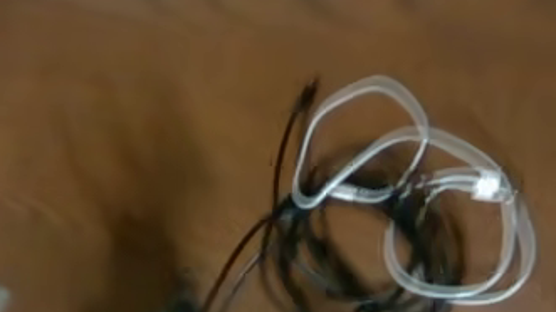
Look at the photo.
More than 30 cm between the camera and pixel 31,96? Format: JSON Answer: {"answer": true}
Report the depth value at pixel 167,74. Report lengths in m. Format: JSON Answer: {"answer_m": 0.549}
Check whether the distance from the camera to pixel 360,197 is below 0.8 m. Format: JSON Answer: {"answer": true}
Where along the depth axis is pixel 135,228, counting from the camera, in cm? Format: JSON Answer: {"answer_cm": 52.7}
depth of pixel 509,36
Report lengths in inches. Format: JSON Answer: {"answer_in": 14.3}
